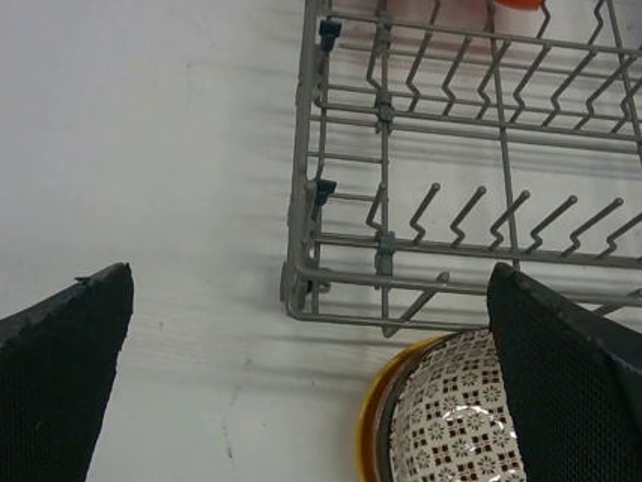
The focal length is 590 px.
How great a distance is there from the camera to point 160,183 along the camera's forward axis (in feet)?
1.375

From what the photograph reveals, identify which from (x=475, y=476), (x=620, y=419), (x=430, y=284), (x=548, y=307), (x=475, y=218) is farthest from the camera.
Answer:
(x=475, y=218)

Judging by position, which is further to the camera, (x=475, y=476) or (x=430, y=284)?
(x=430, y=284)

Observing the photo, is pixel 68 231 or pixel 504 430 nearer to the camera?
pixel 504 430

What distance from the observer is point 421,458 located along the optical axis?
274 millimetres

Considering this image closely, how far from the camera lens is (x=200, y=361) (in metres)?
0.379

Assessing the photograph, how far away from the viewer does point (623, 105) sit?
45.6cm

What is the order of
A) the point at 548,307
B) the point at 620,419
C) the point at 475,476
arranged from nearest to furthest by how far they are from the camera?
1. the point at 620,419
2. the point at 548,307
3. the point at 475,476

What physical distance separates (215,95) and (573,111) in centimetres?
28.5

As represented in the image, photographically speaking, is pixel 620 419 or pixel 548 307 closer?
pixel 620 419

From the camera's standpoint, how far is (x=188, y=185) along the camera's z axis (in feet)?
1.380

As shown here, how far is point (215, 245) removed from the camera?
40.7 cm

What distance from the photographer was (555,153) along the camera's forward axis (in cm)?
44.4

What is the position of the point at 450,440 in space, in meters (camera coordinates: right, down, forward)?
(0.060, 0.092, 0.274)

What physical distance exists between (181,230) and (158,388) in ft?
0.347

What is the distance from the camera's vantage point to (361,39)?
18.15 inches

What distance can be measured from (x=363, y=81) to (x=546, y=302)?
0.360 meters

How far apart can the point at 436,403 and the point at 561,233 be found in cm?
20.7

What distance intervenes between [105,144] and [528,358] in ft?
1.237

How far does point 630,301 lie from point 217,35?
0.372 m

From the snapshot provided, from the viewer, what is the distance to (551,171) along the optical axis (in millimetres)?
438

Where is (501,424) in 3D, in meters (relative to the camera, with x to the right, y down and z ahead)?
(0.084, 0.085, 0.272)

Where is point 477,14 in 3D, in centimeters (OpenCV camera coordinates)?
(13.3, -19.3, 48.4)
